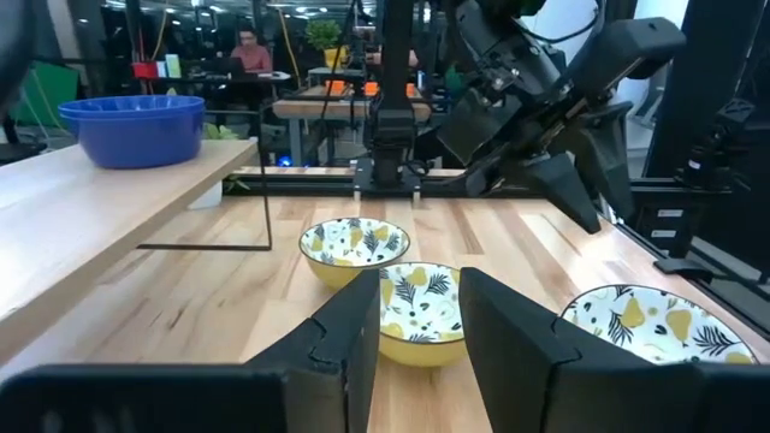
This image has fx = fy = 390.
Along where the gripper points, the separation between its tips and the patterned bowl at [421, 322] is 22.3 centimetres.
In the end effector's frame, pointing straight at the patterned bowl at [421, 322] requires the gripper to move down.
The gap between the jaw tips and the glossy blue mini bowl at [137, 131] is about 33.1 centimetres.
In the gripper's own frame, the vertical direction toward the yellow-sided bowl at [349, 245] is down.
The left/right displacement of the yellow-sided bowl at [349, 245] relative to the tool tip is 5.9 centimetres to the left.
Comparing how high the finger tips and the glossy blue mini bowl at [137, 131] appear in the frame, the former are lower.
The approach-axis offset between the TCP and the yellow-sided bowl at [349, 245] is 34.8 centimetres.
